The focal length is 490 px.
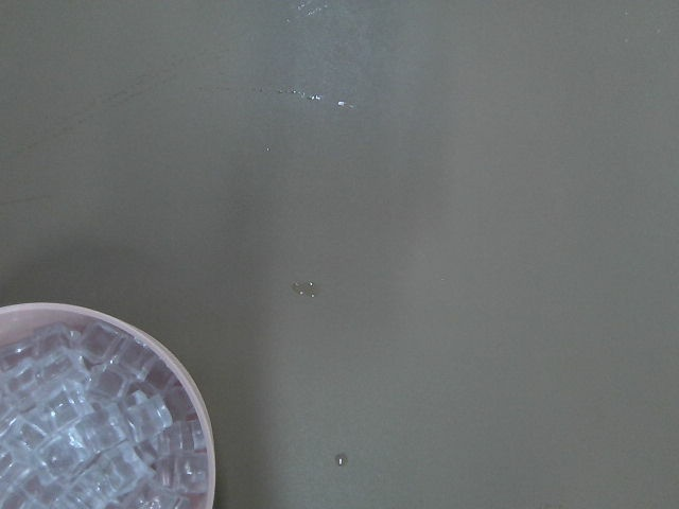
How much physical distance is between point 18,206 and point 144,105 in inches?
4.91

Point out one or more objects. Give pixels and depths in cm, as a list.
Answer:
- bowl (203, 423): 28.3 cm

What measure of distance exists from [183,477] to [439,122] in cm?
32.3

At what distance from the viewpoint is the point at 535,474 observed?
38.4 cm

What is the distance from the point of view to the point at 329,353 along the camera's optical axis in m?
0.383

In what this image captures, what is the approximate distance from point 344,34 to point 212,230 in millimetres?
194

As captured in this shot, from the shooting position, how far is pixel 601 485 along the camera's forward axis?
1.267 ft

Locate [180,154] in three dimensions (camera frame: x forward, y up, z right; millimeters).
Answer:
(389, 78, -127)

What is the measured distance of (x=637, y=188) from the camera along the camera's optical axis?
0.407 metres

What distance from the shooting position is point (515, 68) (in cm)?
41.0

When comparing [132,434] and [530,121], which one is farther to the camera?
[530,121]

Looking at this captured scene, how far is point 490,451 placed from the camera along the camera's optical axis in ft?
1.259

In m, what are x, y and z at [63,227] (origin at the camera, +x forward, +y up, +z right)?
(0.380, 0.020, -0.215)

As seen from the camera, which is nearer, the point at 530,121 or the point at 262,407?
the point at 262,407

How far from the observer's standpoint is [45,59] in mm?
389

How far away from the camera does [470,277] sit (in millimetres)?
394

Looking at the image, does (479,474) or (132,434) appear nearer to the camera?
(132,434)

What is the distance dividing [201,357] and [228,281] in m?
0.062
